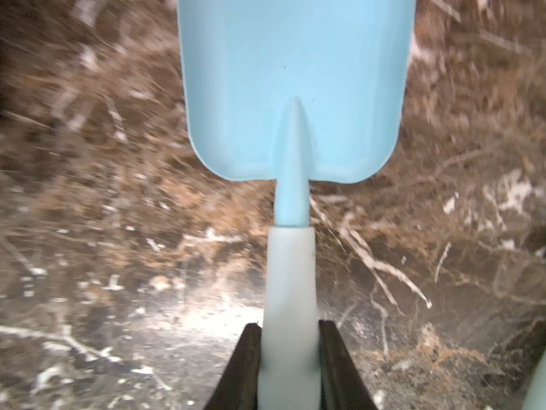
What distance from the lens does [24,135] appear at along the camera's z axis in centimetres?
18.7

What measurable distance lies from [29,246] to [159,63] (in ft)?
0.529

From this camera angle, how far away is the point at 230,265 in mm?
171

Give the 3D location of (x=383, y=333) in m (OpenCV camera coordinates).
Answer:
(0.080, 0.087, 0.160)

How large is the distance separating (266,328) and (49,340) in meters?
0.204

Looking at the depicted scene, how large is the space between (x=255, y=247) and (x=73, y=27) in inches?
8.11

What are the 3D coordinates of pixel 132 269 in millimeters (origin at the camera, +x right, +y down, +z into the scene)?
(-104, 45, 179)

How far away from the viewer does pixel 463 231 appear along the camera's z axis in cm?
15.3

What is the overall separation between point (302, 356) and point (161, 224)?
141mm

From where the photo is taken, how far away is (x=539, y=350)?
0.487ft

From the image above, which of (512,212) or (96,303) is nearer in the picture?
(512,212)

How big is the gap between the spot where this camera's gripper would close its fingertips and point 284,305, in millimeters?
27

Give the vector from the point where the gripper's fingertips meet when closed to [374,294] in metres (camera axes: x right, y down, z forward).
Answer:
(0.065, 0.010, 0.065)

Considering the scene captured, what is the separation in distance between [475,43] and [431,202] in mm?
111

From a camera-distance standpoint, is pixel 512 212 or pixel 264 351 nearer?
pixel 264 351

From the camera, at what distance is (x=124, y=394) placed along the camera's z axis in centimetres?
18.0

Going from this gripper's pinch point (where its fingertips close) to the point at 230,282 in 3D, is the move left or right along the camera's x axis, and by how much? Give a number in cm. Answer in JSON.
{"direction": "left", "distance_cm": 3.8}

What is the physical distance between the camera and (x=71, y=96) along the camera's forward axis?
7.22 inches

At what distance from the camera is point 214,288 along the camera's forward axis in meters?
0.172

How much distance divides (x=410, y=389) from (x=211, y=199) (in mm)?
193

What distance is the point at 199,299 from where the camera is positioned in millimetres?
173

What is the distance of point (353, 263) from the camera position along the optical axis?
0.530 feet

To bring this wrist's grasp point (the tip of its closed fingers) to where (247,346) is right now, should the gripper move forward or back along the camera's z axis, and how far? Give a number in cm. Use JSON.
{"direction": "back", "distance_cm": 1.7}

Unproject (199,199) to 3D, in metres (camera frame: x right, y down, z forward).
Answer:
(-0.054, -0.004, 0.173)

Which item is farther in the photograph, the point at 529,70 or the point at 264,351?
the point at 529,70
